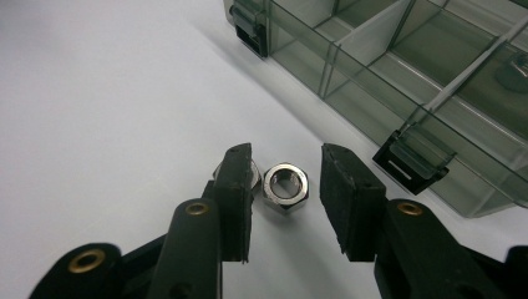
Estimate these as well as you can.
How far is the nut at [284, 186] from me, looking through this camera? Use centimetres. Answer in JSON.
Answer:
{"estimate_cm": 13.6}
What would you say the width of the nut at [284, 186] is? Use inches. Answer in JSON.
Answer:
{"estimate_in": 0.8}
